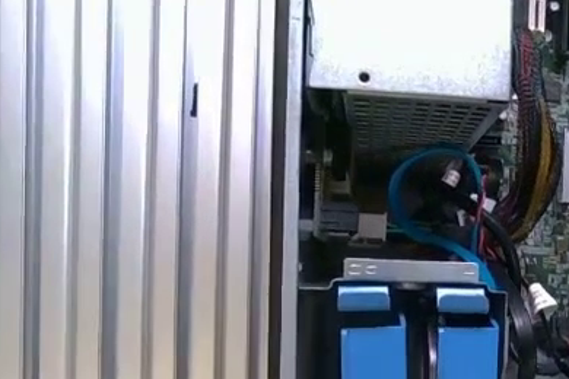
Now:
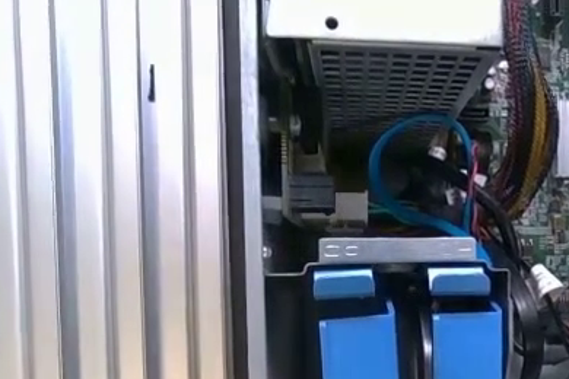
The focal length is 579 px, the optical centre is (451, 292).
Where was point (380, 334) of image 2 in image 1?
[392, 343]
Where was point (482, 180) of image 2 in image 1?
[490, 204]
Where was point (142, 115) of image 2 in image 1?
[184, 130]
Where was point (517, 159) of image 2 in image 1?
[523, 188]
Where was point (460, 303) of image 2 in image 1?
[463, 319]
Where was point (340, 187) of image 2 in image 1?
[363, 208]
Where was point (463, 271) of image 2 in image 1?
[466, 292]
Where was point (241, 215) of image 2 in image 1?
[280, 237]
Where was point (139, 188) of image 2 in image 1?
[178, 196]
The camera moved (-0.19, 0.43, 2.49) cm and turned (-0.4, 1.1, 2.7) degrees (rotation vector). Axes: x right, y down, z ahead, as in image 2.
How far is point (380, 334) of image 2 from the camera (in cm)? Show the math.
Match in image 1: (392, 343)
Lens distortion: small
Corrected for the turn = (392, 343) rotated by (0.4, -1.1, -2.7) degrees = (383, 342)
Parallax in y = 342 - 334 = 8 px, too small to triangulate
Depth ≈ 16.1 cm
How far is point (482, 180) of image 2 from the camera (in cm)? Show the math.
Match in image 1: (490, 204)
Lens distortion: small
Corrected for the turn = (490, 204) rotated by (0.4, -1.1, -2.7) degrees = (475, 198)
Parallax in y = 198 - 180 = 18 px
Pixels from centre = 198 - 292 = -94 px
Depth = (focal length × move down - pixels from centre × move ahead) / parallax = (579 × 0.43 - (-94) × 2.49) / 18 = (248.97 - (-234.06)) / 18 = 483.03 / 18 = 26.8 cm
